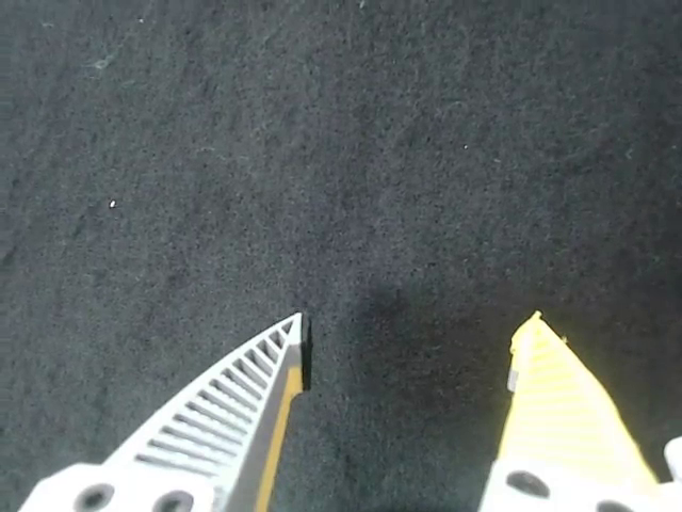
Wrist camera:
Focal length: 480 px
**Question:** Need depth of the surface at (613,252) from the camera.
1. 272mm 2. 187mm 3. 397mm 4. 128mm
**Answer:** 4

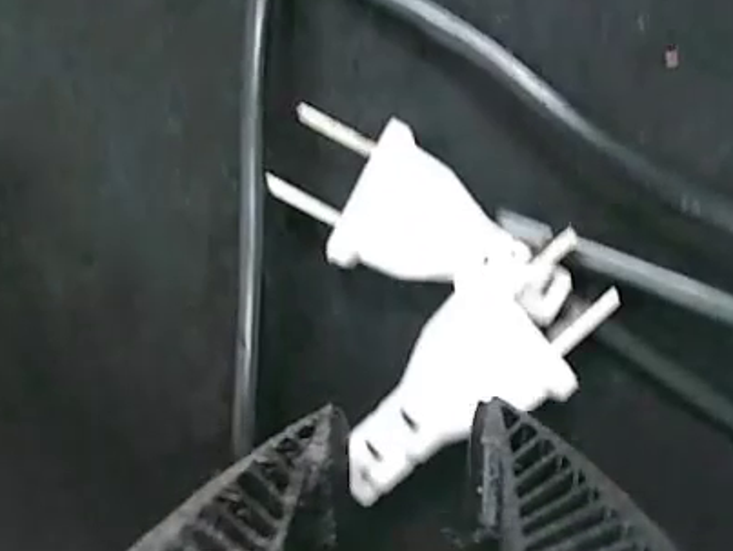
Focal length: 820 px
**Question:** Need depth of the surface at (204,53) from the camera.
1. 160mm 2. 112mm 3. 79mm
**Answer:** 1

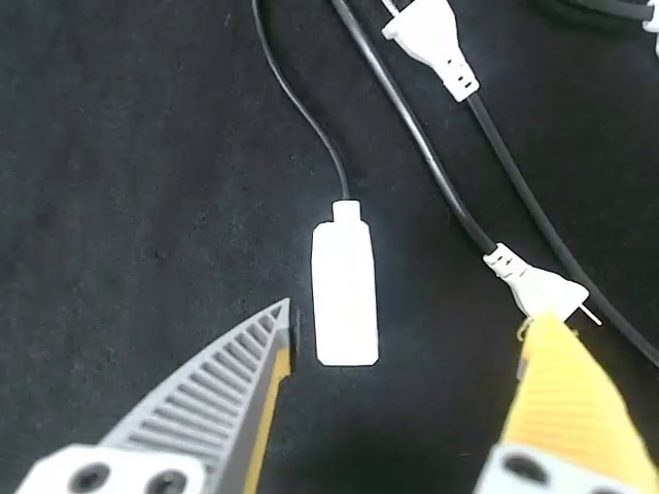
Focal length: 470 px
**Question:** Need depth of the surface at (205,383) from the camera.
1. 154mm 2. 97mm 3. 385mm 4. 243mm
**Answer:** 2

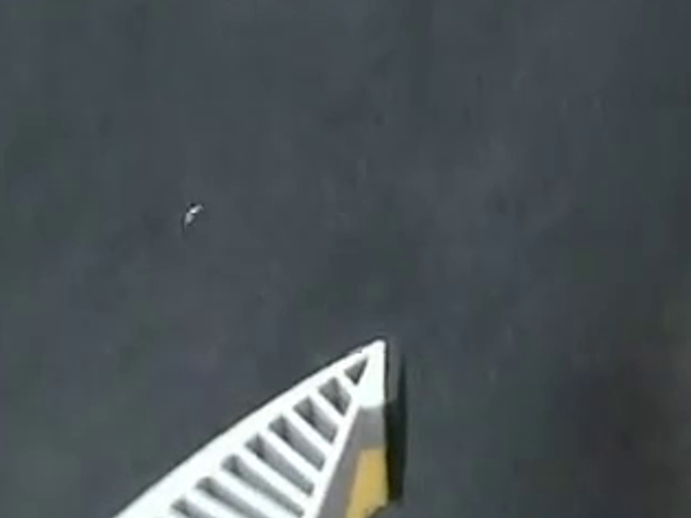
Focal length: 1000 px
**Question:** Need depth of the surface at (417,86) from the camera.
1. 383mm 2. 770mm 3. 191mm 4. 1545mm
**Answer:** 3

